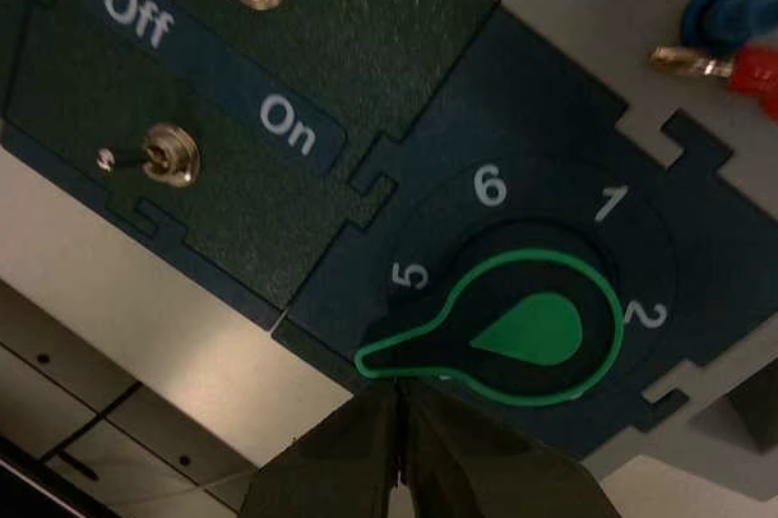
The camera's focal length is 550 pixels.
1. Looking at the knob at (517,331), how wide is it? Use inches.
about 1.5 inches
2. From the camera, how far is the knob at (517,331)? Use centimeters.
about 12.8 centimeters
